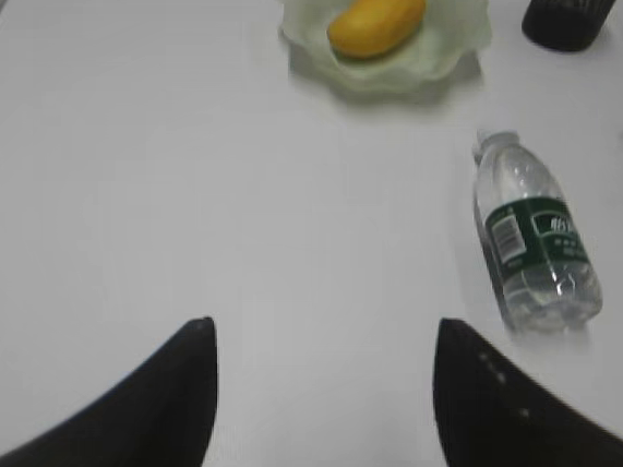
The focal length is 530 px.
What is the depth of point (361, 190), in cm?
44.1
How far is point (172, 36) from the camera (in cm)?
55.7
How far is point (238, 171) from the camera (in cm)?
44.7
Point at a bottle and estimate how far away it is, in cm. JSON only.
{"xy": [548, 277], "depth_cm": 34.3}
